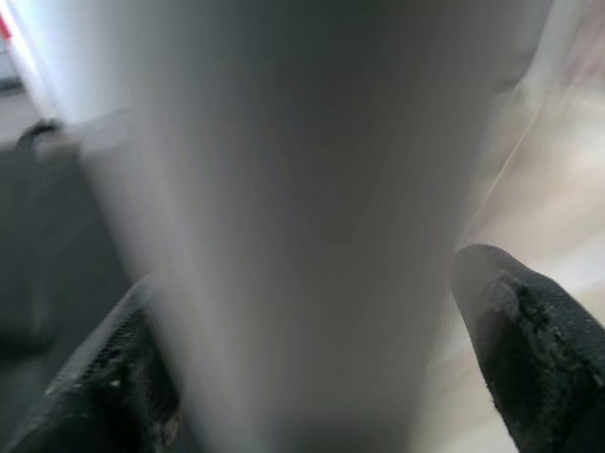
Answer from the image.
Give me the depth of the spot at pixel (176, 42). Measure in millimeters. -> approximately 52 mm
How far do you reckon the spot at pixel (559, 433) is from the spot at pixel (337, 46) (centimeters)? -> approximately 6.9 cm
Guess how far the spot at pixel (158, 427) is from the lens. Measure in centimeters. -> approximately 7.0 cm
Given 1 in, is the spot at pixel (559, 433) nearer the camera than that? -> no
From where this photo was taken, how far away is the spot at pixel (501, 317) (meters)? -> approximately 0.075 m
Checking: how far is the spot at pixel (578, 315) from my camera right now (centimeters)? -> approximately 6.5 cm
